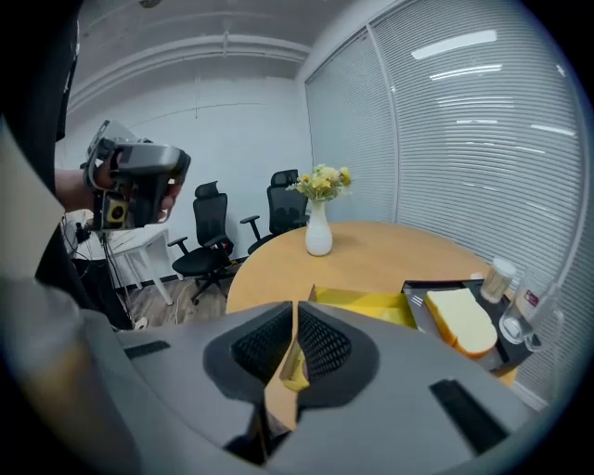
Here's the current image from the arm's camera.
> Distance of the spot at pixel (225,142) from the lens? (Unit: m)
1.381
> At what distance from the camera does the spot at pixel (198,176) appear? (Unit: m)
1.384
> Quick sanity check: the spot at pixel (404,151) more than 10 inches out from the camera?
Yes.
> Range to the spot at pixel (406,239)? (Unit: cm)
56.5
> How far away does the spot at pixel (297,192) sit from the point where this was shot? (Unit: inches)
55.4
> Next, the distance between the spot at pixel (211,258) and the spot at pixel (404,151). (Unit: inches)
68.5
